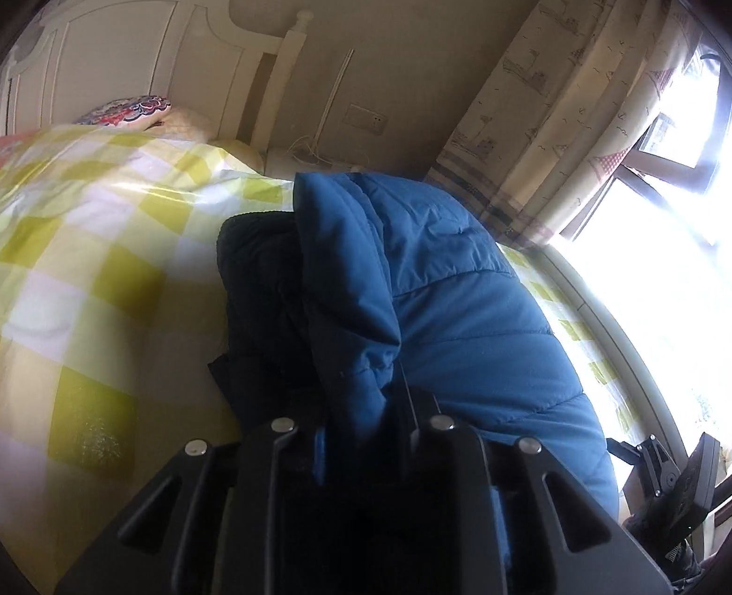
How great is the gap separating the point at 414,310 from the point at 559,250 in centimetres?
76.0

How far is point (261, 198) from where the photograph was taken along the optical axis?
0.351 m

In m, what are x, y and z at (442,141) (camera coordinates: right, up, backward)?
(0.347, 0.702, -1.134)

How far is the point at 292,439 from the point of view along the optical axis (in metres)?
0.072

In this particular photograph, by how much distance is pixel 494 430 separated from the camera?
0.371 feet

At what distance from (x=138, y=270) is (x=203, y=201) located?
0.456 feet

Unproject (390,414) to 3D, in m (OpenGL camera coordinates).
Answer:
(0.008, -0.038, -0.089)

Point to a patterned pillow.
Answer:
[129, 108]

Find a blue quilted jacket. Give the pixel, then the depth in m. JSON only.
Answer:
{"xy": [457, 296], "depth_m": 0.155}

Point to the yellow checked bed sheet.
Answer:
(83, 271)

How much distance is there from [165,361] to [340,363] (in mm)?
141

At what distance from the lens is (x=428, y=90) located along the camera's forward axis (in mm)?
942

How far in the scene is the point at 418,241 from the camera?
0.550 ft

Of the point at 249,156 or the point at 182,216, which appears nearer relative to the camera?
the point at 182,216

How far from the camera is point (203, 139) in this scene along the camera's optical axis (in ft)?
2.315

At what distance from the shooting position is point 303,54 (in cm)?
73.1

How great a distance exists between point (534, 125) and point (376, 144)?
63.6cm

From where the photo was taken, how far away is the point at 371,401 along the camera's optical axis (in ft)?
0.293

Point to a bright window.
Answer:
(667, 249)

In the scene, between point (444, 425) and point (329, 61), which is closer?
point (444, 425)

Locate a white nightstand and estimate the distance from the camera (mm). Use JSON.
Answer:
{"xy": [294, 160], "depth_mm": 912}
